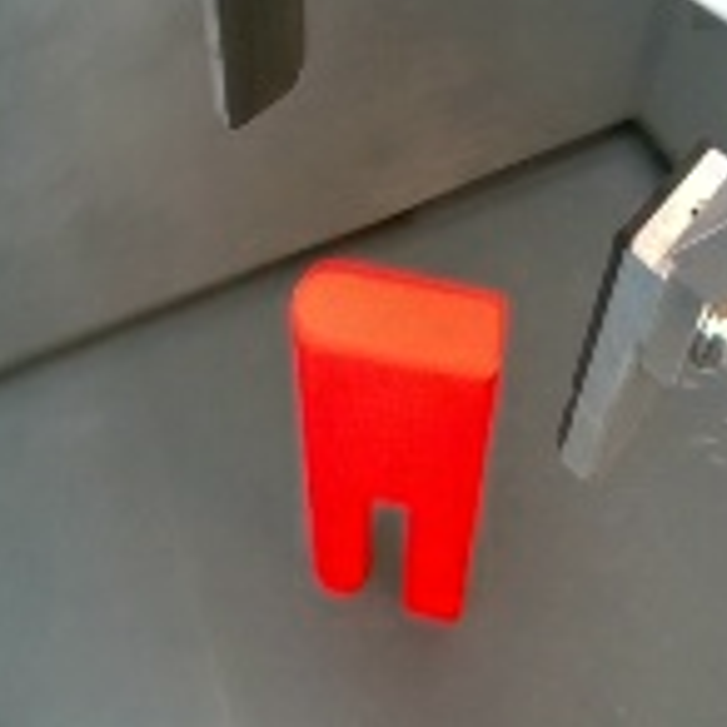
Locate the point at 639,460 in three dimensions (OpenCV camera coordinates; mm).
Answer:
(104, 28, 294)

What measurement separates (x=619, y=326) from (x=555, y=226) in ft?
0.803

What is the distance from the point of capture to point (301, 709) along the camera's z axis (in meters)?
0.248

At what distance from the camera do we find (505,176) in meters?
0.370

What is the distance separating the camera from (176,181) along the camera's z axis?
1.043 ft

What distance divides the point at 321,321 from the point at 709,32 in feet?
0.860

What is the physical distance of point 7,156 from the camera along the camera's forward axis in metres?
0.299

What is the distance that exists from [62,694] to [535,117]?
0.879ft

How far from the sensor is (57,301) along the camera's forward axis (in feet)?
1.014

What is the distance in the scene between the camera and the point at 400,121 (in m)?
0.343

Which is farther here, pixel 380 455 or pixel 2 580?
pixel 2 580

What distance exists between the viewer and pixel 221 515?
28.3 cm

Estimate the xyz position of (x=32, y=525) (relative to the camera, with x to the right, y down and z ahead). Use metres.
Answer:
(-0.120, 0.044, 0.281)

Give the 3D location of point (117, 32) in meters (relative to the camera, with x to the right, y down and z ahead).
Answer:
(-0.096, -0.097, 0.306)

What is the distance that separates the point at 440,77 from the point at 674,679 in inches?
8.18

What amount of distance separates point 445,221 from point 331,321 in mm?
174

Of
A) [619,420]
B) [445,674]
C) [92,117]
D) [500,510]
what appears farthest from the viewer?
[92,117]

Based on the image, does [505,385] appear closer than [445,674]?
No

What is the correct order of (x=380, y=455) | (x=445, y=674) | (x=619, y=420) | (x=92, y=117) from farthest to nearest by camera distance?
(x=92, y=117) > (x=445, y=674) > (x=380, y=455) > (x=619, y=420)

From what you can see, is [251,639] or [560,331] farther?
[560,331]

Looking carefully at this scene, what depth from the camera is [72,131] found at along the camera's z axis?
30.4 centimetres

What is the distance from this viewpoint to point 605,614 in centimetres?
26.3

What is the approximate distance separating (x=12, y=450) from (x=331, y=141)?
0.159 metres
